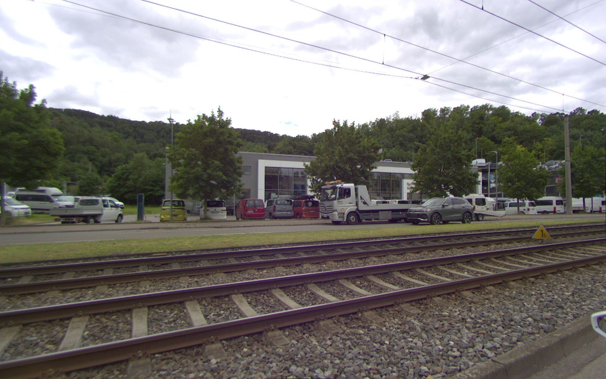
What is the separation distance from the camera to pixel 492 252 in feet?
26.5

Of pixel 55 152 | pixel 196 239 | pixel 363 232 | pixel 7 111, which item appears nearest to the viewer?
pixel 196 239

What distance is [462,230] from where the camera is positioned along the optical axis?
1243cm

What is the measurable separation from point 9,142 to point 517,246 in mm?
23175

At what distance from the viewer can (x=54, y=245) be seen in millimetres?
7447

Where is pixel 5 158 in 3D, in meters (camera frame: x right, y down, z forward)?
(-15.72, -1.68, 16.30)

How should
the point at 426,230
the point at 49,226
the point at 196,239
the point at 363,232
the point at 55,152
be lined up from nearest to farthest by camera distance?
the point at 196,239
the point at 363,232
the point at 426,230
the point at 49,226
the point at 55,152

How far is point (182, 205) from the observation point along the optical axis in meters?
23.7

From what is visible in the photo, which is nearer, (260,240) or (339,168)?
(260,240)

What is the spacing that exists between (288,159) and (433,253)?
101ft

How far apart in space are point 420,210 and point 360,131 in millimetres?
8671

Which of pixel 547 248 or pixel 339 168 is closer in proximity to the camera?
pixel 547 248

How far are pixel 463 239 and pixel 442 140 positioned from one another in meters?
21.5

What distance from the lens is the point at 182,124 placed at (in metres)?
21.1

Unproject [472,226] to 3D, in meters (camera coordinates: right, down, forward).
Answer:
(7.52, 1.50, 14.01)

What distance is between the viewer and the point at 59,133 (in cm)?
2000

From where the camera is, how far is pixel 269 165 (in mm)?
41239

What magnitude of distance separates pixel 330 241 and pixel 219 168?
40.9ft

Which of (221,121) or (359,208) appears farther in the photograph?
(221,121)

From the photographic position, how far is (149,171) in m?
74.9

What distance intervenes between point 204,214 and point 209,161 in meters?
4.01

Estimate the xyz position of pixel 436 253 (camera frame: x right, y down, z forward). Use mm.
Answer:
(3008, 1371, 7147)

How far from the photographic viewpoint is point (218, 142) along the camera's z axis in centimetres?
2064
